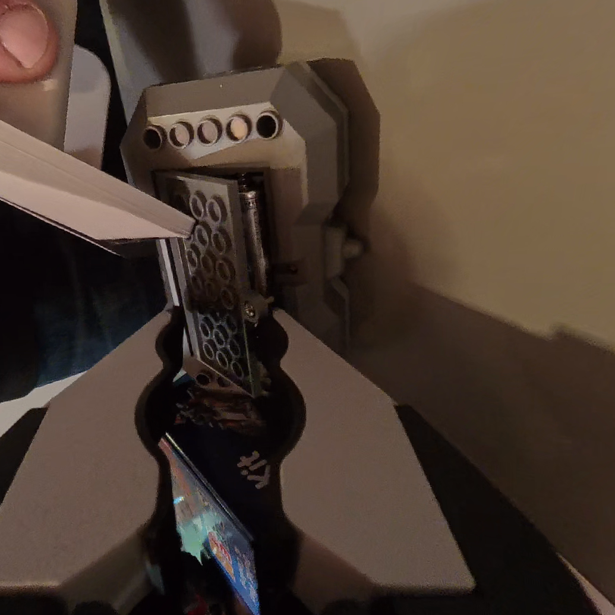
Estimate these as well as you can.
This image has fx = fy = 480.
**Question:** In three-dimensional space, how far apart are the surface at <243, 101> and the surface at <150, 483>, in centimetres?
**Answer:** 9.1

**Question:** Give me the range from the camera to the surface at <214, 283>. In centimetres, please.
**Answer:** 13.9

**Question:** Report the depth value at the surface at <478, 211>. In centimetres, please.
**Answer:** 12.7

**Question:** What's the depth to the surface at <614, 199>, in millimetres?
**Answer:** 105

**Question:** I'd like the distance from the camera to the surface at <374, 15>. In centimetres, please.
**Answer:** 13.1

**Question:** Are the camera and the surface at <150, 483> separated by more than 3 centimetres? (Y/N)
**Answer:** Y

